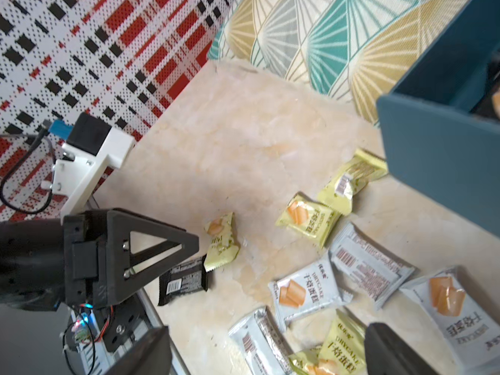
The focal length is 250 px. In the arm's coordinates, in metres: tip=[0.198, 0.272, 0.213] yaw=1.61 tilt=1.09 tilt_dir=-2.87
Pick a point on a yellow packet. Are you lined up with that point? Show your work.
Yellow packet: at (366, 168)
Spot straight below the gripper: (342, 365)
Offset right in the picture ≈ 0.058 m
Offset up in the picture ≈ 0.189 m
Picture right, in the arm's axes = (cos(yaw), sin(yaw)) = (cos(1.61), sin(1.61)) = (-0.039, 0.999)
Picture up, in the arm's axes = (-sin(yaw), cos(yaw)) = (-0.999, -0.039)
Move = offset right * picture right + offset up * picture up = 0.058 * (-0.039, 0.999) + 0.189 * (-0.999, -0.039) = (-0.191, 0.051) m
Goal = tip + move = (0.198, 0.272) + (-0.191, 0.051) = (0.007, 0.323) m
Distance to move = sqrt((-0.191)^2 + 0.051^2) = 0.198 m
Lined up (within 0.02 m)? 0.198 >= 0.02, so no
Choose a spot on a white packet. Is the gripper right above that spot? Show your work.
White packet: at (486, 350)
Spot straight below the gripper: (342, 365)
Offset right in the picture ≈ 0.113 m
Offset up in the picture ≈ 0.010 m
Picture right, in the arm's axes = (cos(yaw), sin(yaw)) = (cos(1.61), sin(1.61)) = (-0.039, 0.999)
Picture up, in the arm's axes = (-sin(yaw), cos(yaw)) = (-0.999, -0.039)
Move = offset right * picture right + offset up * picture up = 0.113 * (-0.039, 0.999) + 0.010 * (-0.999, -0.039) = (-0.014, 0.112) m
Goal = tip + move = (0.198, 0.272) + (-0.014, 0.112) = (0.184, 0.384) m
Distance to move = sqrt((-0.014)^2 + 0.112^2) = 0.113 m
Lined up (within 0.02 m)? 0.113 >= 0.02, so no
